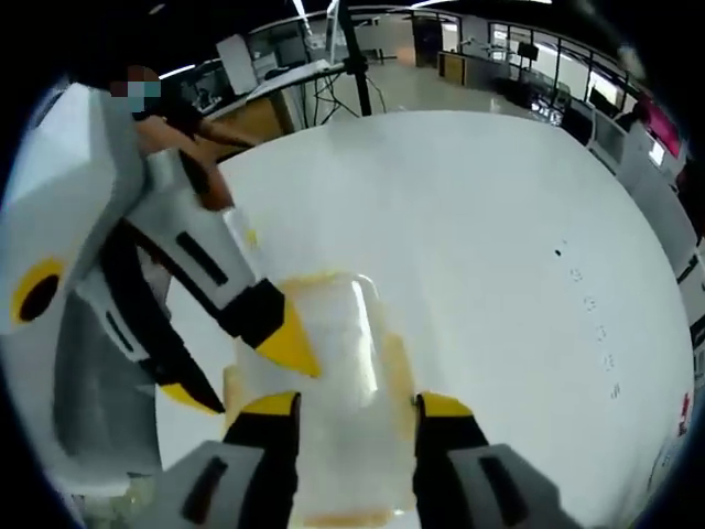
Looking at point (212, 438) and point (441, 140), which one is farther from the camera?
point (441, 140)

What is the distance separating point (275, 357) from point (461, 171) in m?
0.38

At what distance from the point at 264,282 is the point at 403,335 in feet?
0.50

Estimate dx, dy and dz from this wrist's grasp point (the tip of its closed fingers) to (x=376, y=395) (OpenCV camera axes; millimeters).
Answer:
(9, 45, 60)

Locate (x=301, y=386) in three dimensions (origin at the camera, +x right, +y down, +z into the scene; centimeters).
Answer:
(-5.0, 9.9, 20.1)

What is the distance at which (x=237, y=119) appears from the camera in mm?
1228

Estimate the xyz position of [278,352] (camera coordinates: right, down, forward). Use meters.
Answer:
(-0.036, 0.034, 0.104)

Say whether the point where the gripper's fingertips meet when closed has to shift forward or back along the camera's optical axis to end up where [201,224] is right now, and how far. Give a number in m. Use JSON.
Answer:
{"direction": "back", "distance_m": 0.057}

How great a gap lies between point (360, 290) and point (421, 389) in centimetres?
11.7

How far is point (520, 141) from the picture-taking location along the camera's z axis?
37.7cm

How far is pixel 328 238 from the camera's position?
28.4cm

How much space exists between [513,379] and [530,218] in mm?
232

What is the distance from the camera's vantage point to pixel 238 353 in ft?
0.74

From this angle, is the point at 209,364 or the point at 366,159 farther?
the point at 366,159

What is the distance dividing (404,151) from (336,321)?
33.0cm

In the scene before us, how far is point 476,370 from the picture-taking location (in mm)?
183

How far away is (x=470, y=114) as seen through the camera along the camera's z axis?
464 millimetres

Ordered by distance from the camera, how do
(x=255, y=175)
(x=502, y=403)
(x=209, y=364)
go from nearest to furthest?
(x=502, y=403)
(x=209, y=364)
(x=255, y=175)

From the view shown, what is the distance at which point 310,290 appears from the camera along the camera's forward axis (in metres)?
0.25

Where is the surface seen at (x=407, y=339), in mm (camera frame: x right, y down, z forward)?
(50, 54, 209)

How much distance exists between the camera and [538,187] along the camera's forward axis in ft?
0.95

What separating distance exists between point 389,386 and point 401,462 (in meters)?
0.07

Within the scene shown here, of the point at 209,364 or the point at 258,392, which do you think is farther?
the point at 209,364

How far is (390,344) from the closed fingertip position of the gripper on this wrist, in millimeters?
85

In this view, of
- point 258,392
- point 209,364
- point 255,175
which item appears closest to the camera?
point 258,392

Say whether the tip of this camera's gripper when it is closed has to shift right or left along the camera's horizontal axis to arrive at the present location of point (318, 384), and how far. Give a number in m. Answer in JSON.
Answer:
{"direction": "left", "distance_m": 0.044}

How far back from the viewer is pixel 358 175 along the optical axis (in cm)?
34.5
